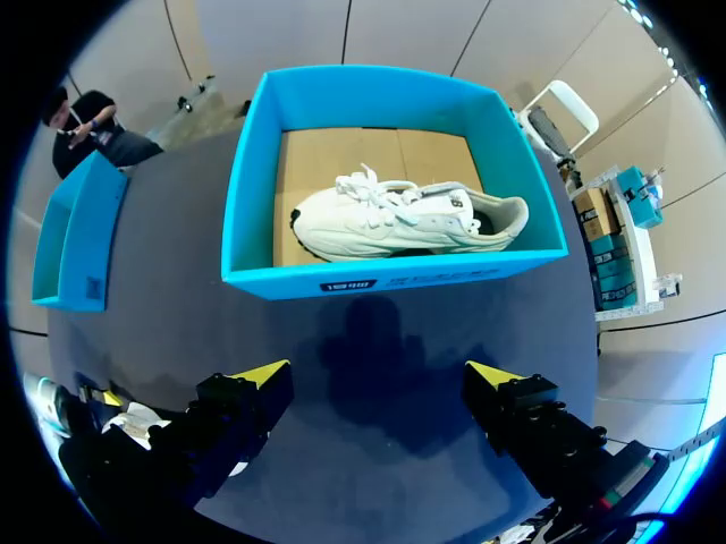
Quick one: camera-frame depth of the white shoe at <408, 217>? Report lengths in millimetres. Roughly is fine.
234 mm
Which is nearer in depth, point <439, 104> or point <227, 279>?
Point <227, 279>
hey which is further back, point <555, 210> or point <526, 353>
Point <526, 353>
